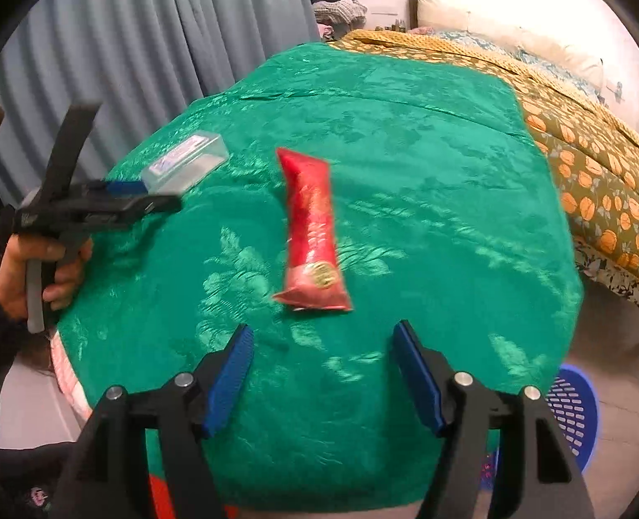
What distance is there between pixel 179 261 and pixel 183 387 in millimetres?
127

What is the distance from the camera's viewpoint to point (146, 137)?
0.98 m

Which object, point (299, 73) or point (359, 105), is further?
point (299, 73)

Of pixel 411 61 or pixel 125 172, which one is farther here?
pixel 411 61

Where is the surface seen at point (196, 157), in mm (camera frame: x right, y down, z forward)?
(-126, -106, 228)

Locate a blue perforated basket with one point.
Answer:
(573, 412)

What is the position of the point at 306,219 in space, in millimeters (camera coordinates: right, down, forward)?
(-7, -22, 144)

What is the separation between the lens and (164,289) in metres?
0.16

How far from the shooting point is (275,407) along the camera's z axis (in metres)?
0.11

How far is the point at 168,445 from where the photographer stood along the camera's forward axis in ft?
0.14

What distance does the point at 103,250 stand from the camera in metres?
0.20

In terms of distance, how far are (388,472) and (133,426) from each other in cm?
10.5

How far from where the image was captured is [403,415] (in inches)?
3.83

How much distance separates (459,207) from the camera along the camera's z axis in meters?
0.17

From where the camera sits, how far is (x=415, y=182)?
19.3 cm

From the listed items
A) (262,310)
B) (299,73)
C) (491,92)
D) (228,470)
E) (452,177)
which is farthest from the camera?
(299,73)

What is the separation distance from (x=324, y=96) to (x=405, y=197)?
281 millimetres

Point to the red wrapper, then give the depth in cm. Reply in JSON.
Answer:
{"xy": [315, 228], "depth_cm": 14.1}

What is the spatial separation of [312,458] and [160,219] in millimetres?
228
